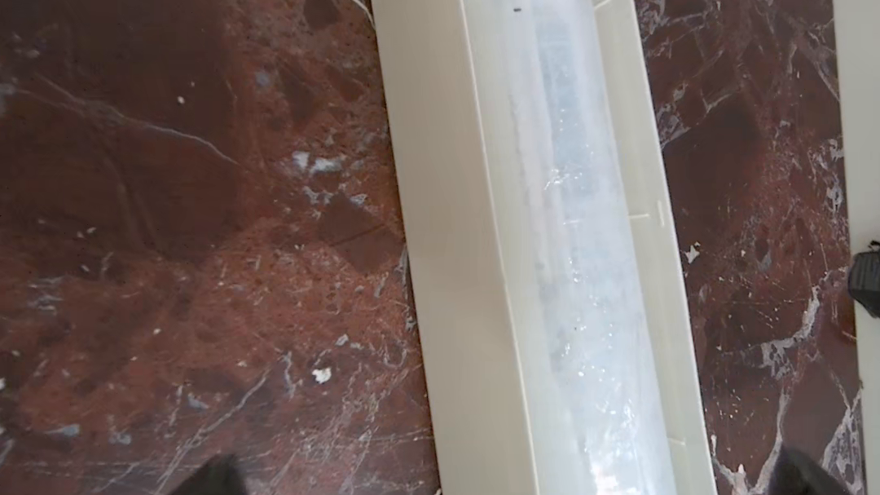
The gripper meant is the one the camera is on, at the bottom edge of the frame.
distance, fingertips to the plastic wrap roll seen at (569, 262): 8.4 centimeters
